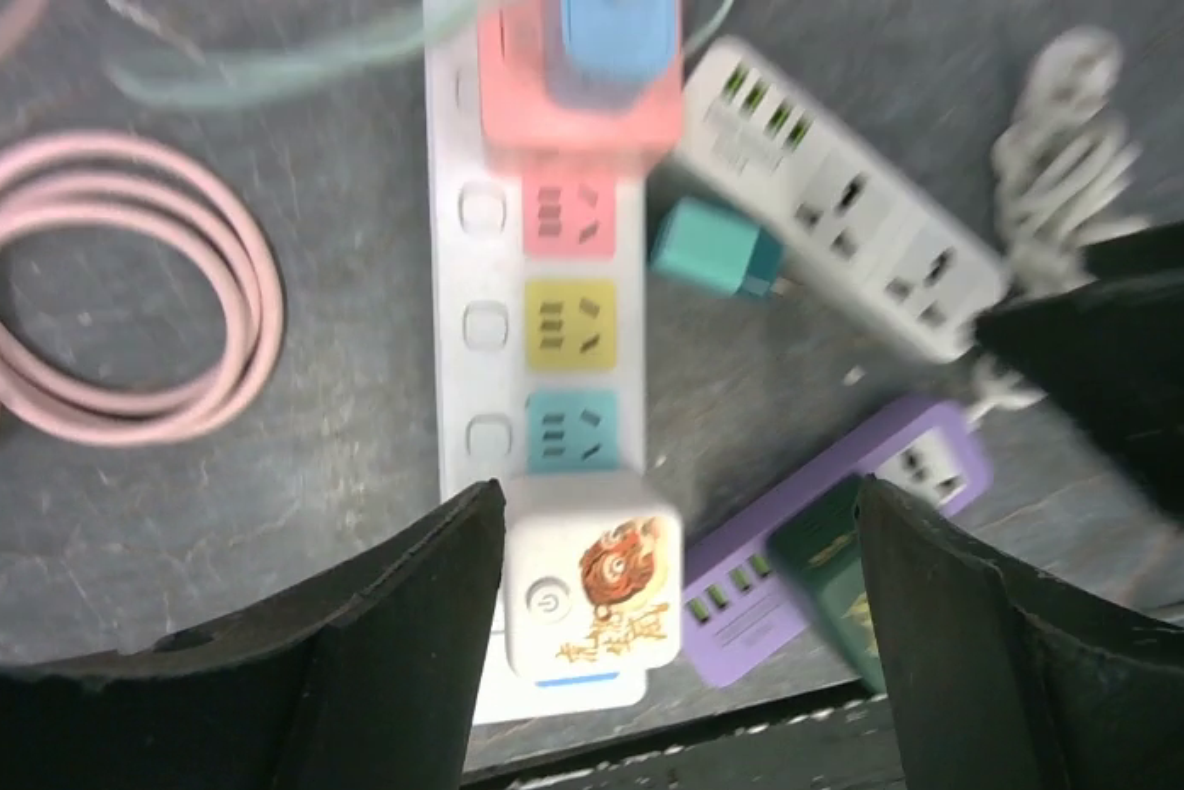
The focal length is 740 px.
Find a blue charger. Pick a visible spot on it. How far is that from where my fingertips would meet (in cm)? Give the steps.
Where the fingertips would meet: pixel (683, 501), depth: about 14.9 cm
Blue charger: pixel (614, 38), depth: about 17.2 cm
Ahead = object depth - fingertip depth = 17.2 - 14.9 = 2.3 cm
Right of the fingertips: about -1.7 cm
Down from the fingertips: about -10.6 cm
Distance = sqrt(ahead^2 + right^2 + down^2) = sqrt(2.3^2 + (-1.7)^2 + (-10.6)^2) = 11.0 cm
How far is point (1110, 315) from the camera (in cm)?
18.4
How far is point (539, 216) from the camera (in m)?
0.27
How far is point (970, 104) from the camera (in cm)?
34.2
